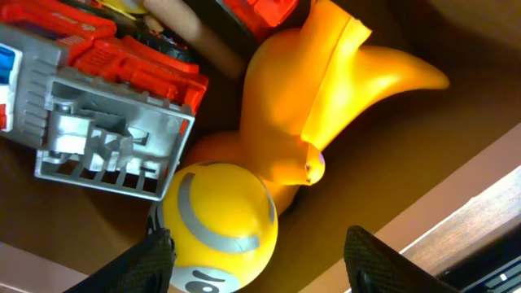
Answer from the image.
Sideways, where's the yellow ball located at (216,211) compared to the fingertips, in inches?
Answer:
left 0.7
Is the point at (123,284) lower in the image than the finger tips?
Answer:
yes
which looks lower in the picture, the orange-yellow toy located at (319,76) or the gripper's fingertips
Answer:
the gripper's fingertips
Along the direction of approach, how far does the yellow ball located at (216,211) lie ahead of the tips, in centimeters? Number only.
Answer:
1.6
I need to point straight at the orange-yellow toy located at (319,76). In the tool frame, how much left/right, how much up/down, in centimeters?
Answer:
right 2.6, then up 5.0
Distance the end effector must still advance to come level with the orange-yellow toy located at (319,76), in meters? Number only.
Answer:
0.043
